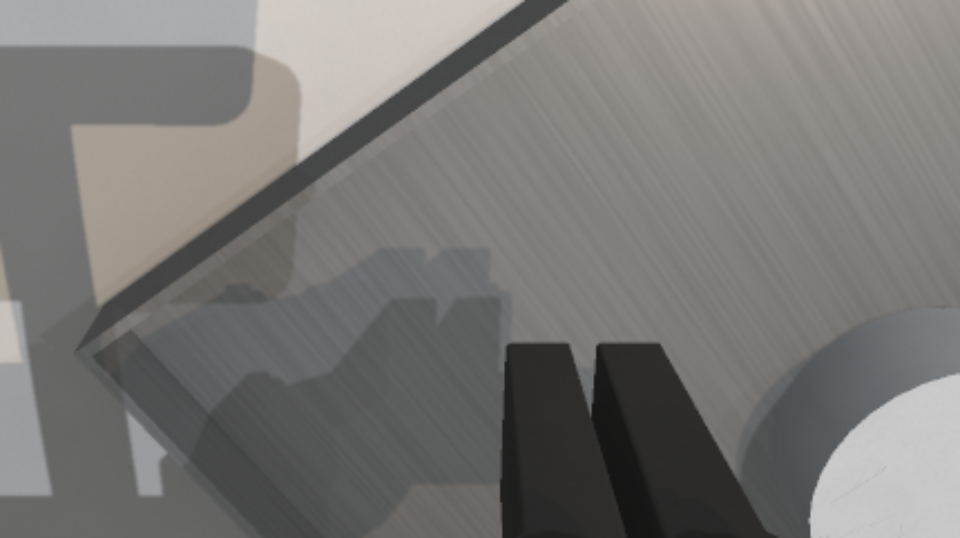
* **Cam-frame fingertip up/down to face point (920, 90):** Up.
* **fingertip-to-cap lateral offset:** Right 71mm.
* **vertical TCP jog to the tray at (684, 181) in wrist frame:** Up 10mm.
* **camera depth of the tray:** 195mm.
